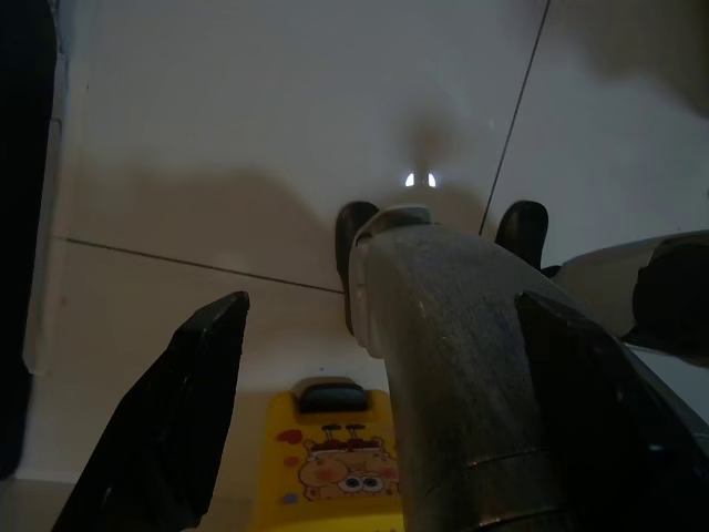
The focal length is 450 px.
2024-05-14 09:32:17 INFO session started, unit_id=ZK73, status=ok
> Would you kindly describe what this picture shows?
In dim light, dark gripper fingers reach over a pale tiled surface, with a large grey curved object and a yellow item decorated with a cartoon character below.
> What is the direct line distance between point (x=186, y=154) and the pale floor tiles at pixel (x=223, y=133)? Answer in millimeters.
Approximately 51 millimeters
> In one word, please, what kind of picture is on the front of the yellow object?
Cartoon
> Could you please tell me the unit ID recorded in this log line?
ZK73
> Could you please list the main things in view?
Yellow case, grey curved object, dark gripper fingers, pale tiles
